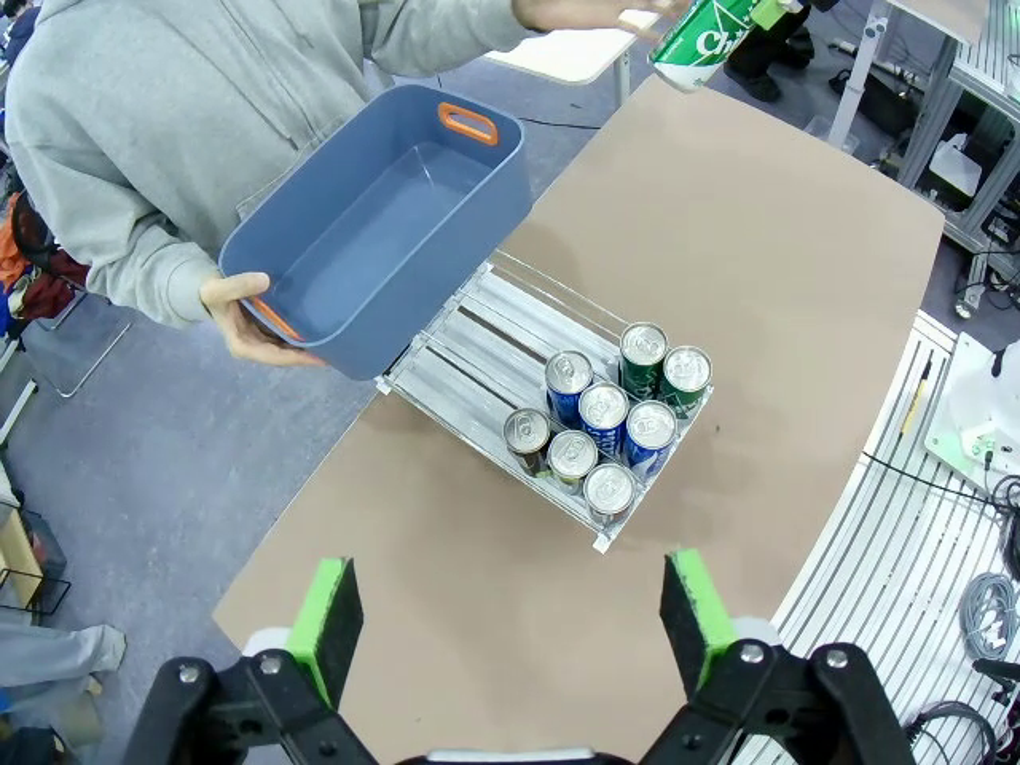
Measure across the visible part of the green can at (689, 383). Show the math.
True size ~ 4.9 cm
Endpoints: (663, 370), (704, 391)
Size in pixels = sqrt((704 - 663)**2 + (391 - 370)**2) = 46 px
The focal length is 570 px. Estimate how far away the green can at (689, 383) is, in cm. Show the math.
Depth = focal length * true size / size in pixels = 570 * 4.9 / 46 = 60.7 cm
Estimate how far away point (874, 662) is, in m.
0.66
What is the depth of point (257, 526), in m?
1.68
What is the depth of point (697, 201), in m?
0.82
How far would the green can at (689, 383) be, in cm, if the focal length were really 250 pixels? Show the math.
Depth = focal length * true size / size in pixels = 250 * 4.9 / 46 = 26.6 cm
